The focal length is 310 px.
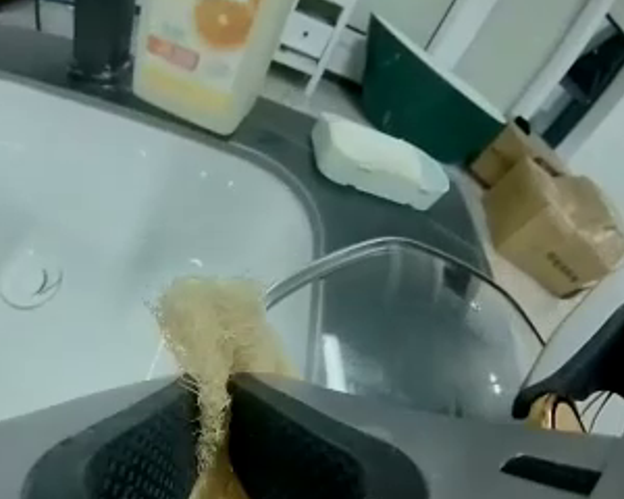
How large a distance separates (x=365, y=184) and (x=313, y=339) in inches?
5.73

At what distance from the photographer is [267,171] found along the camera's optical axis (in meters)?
0.240

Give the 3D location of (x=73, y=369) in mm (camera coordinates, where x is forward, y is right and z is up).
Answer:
(114, -105, -60)

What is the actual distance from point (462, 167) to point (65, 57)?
2.863 m

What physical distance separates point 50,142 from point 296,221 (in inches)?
7.59

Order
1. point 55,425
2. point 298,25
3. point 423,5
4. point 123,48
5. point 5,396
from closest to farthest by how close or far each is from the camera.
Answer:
point 55,425 → point 5,396 → point 123,48 → point 298,25 → point 423,5

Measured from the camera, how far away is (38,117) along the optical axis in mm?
172

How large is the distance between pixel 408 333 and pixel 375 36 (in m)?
2.346

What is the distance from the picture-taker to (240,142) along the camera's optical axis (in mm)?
240

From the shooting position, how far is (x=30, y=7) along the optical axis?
1.338 m

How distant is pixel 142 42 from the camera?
17.3cm

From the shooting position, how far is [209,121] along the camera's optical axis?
0.219m

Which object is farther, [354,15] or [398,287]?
[354,15]

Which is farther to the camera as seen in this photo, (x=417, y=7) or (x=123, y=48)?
(x=417, y=7)

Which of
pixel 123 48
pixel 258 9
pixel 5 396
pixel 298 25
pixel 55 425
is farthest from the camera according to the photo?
pixel 298 25

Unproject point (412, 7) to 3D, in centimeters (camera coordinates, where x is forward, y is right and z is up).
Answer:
(229.2, 96.8, 196.0)

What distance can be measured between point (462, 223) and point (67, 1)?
195.1 cm

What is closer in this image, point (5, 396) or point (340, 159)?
point (5, 396)

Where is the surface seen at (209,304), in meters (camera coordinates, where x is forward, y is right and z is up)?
(0.098, -0.032, -0.018)

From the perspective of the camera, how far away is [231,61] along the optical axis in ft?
0.594

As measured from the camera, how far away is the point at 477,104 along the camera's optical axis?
6.841ft

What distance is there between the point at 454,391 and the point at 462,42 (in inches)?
124.12

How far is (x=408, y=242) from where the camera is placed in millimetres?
240
